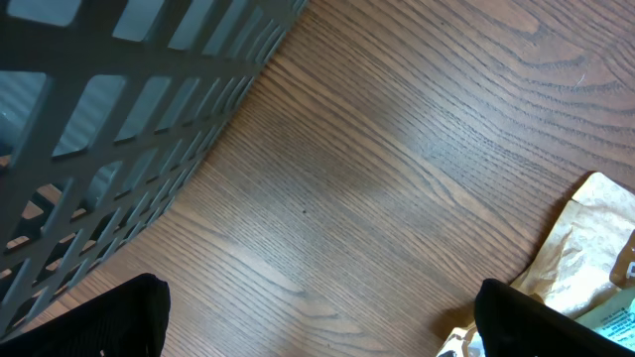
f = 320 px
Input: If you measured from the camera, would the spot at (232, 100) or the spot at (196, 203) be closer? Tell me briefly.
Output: The spot at (232, 100) is nearer.
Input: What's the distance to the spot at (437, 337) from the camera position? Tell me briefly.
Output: Depth: 29.6cm.
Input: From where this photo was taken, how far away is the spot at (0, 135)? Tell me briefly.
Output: About 28.5cm.
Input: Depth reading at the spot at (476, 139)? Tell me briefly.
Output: The depth is 25.0cm.
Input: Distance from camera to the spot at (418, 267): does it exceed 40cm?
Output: no
